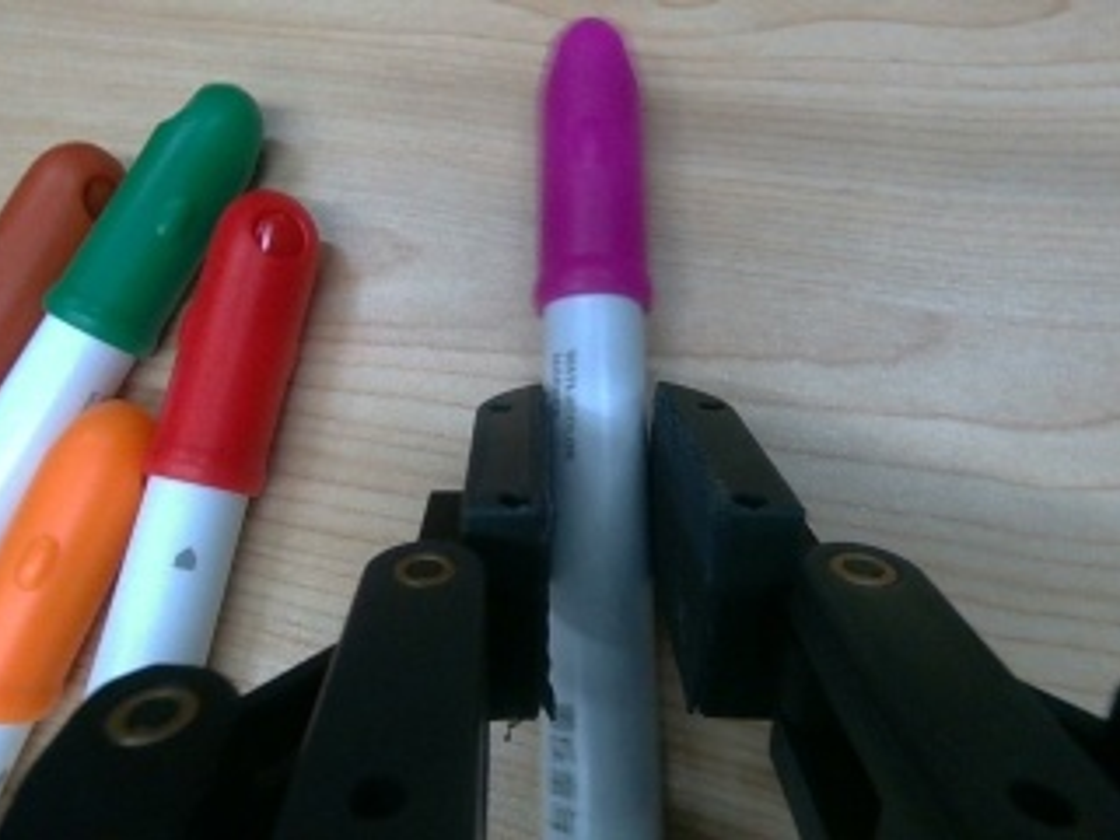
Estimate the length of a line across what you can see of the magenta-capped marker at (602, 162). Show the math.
True size ≈ 1.3 cm
Edges: (544, 162), (642, 162)
Size in the image = 642 - 544 = 98 px
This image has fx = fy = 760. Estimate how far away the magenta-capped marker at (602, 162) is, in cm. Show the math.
Depth = focal length · true size / size in the image = 760 · 1.3 / 98 = 10.1 cm
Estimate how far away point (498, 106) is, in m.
0.131
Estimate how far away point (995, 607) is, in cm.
10.2
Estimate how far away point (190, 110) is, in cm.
12.4
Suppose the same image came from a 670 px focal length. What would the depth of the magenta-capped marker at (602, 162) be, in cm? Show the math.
Depth = focal length · true size / size in the image = 670 · 1.3 / 98 = 8.9 cm
